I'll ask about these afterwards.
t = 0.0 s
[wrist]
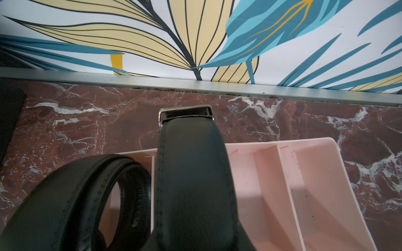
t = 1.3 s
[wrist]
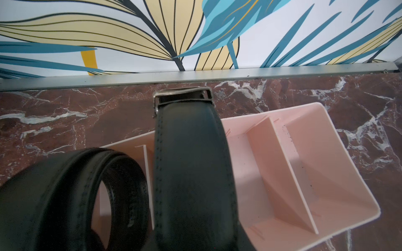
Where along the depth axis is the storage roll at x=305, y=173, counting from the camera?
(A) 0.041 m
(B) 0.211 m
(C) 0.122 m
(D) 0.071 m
B
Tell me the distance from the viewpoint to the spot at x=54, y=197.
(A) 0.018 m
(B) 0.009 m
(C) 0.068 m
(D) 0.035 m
C
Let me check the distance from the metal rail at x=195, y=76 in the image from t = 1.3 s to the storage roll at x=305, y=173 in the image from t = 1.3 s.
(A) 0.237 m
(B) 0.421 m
A
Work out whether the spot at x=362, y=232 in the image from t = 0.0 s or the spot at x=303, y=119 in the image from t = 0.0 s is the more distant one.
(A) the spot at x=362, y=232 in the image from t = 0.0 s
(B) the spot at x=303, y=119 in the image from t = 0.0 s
B
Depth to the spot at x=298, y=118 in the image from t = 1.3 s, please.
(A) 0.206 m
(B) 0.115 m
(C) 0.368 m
A
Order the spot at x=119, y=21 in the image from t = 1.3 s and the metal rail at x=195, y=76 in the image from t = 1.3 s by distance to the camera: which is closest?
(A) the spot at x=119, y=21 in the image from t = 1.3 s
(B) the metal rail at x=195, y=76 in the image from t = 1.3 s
A
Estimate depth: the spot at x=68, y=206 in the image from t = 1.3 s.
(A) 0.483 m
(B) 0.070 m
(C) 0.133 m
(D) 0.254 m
B
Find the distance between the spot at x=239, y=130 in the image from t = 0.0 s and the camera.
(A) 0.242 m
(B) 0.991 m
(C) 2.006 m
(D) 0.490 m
A
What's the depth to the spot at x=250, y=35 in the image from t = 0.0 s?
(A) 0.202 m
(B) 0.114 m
A
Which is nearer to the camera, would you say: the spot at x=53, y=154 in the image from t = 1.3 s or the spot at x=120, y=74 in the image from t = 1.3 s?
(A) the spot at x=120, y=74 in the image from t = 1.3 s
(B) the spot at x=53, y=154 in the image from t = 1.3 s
B
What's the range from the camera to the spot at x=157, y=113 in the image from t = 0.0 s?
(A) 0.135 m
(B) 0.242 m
B
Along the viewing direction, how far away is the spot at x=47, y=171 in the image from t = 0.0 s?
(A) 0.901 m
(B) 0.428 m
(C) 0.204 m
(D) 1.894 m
C
